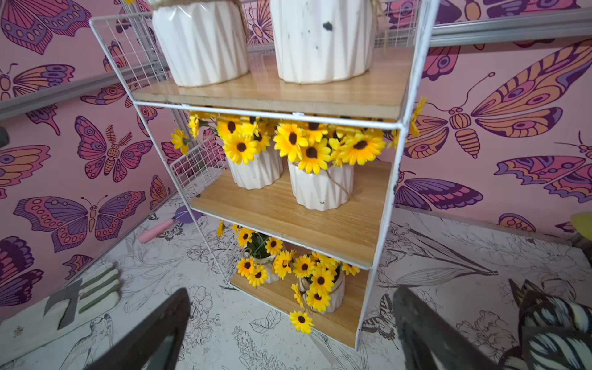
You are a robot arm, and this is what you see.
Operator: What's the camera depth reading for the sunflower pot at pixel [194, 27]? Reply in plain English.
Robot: Close to 19 cm.
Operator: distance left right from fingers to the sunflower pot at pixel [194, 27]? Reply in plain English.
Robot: For the sunflower pot at pixel [194, 27]: 9 cm left.
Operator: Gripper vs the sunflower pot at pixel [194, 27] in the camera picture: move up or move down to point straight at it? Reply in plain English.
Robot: Head up to aim at the sunflower pot at pixel [194, 27].
